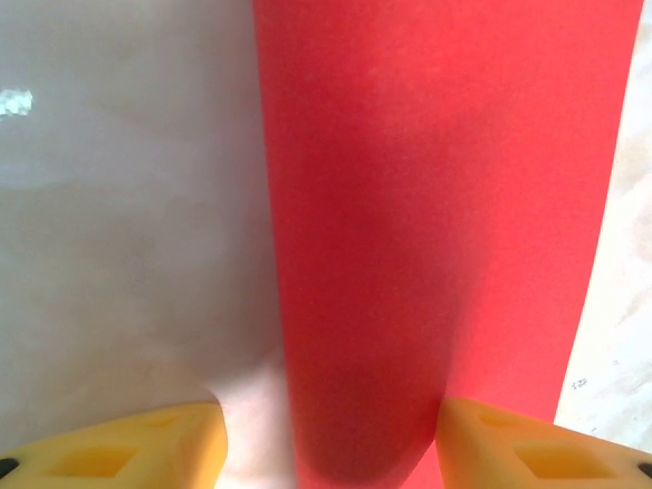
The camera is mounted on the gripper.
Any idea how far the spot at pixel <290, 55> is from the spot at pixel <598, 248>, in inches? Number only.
3.8
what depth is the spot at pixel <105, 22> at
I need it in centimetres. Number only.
6.0
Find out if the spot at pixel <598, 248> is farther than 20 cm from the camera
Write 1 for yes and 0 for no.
0
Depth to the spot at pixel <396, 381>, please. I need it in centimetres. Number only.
9.3
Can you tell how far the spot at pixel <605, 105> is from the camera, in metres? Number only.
0.096
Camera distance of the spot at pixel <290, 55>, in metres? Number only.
0.067
